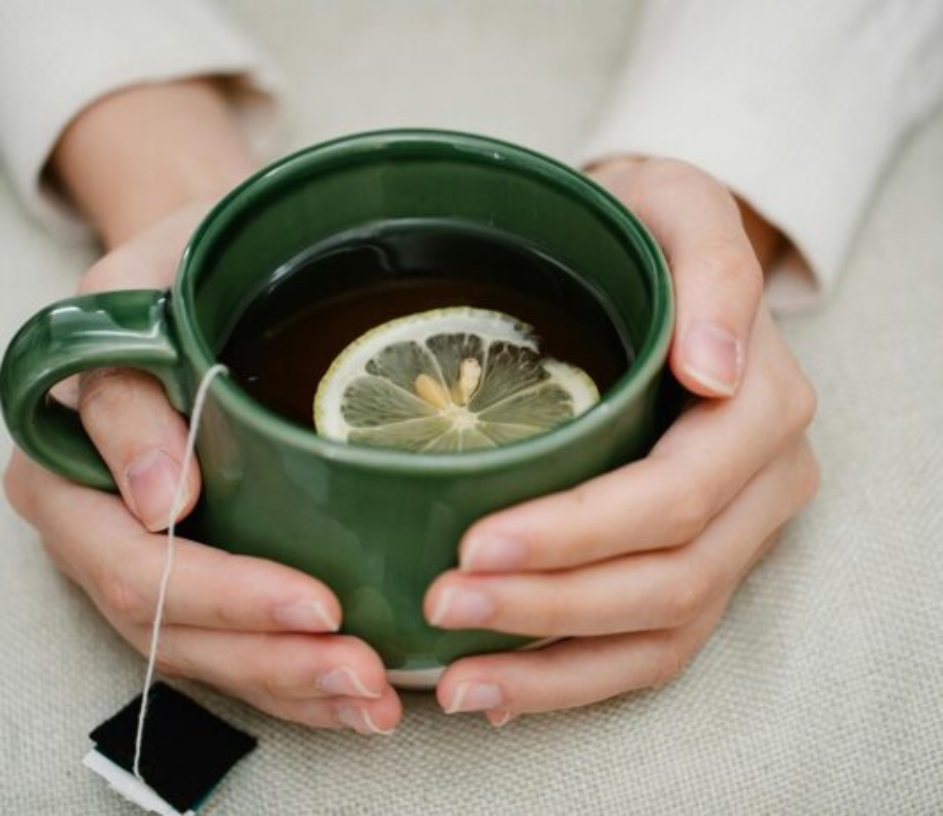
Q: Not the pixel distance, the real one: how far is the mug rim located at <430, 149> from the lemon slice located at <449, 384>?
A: about 47mm
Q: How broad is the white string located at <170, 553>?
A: about 1mm
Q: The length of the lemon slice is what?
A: about 55mm
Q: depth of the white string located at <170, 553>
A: about 337mm
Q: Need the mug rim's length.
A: about 93mm
